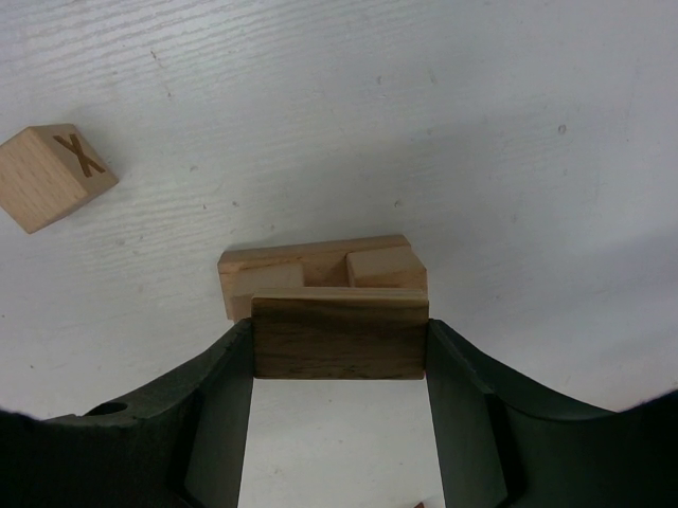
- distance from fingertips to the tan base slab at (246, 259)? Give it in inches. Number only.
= 2.4
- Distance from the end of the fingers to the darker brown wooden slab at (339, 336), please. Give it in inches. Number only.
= 0.7
